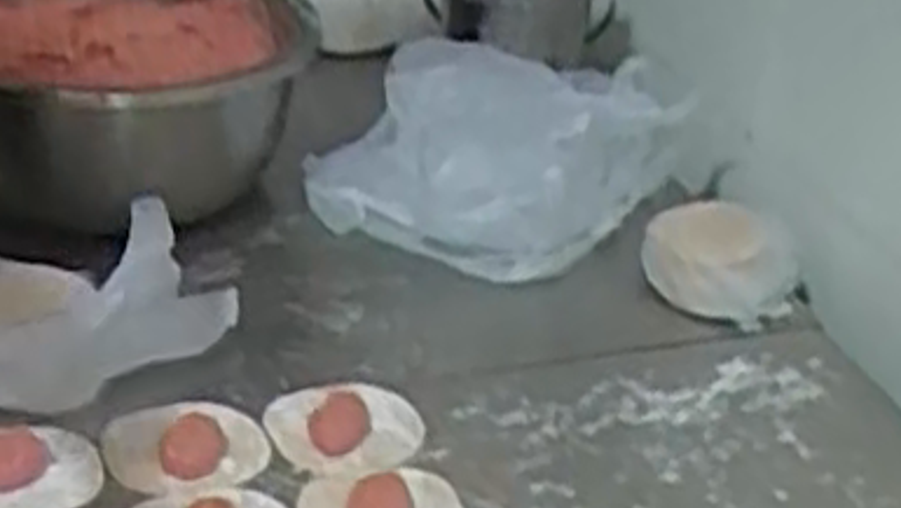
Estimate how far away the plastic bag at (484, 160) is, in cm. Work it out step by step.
Edges: (333, 150), (704, 185)
True span ≈ 26.3 cm
Apparent span = √((704 − 333)² + (185 − 150)²) = 373 px
Focal length ≈ 1550 px
Distance = focal length × true span / apparent span = 1550 × 26.3 / 373 = 109.3 cm
